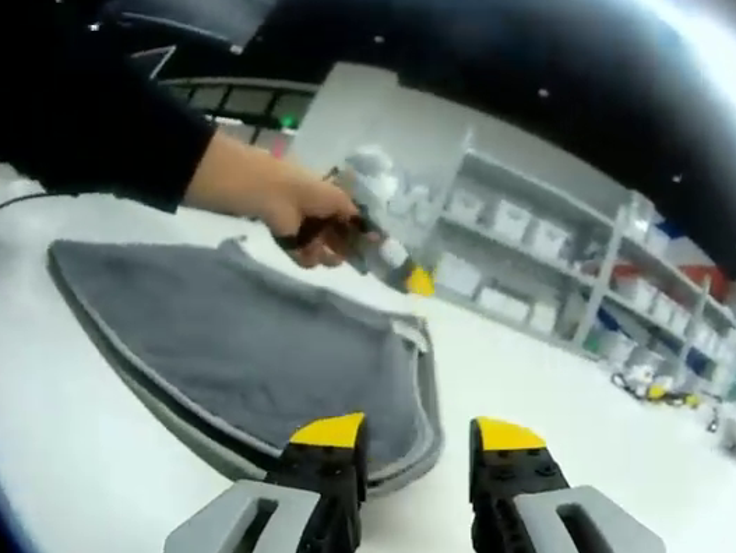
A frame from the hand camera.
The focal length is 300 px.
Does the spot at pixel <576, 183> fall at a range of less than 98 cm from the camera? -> no
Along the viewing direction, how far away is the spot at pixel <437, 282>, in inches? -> 94.1 in
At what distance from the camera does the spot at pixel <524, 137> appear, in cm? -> 253.7 cm
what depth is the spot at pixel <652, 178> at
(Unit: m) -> 1.875 m
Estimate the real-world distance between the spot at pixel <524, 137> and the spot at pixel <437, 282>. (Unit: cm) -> 184.1 cm
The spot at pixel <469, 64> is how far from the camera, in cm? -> 210.7 cm
